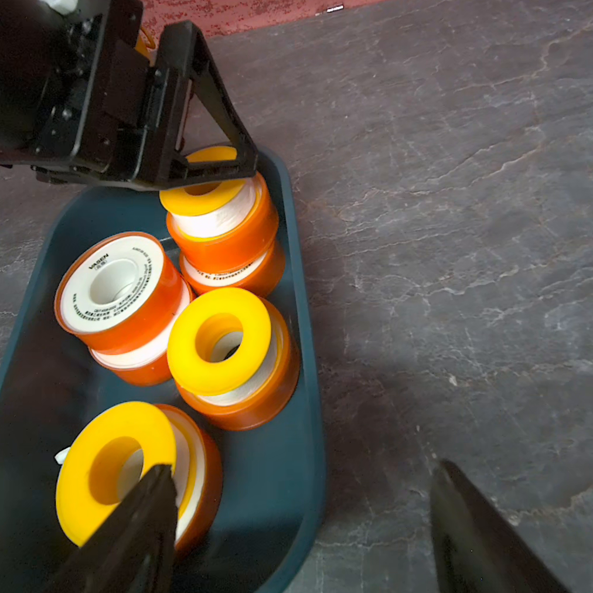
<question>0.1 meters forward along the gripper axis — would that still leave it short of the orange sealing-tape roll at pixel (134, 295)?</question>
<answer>Yep.</answer>
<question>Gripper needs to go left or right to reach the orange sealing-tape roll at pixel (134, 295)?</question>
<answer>Left.</answer>
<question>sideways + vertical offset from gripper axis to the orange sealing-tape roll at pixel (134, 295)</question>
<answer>Left by 0.097 meters; down by 0.032 meters.</answer>
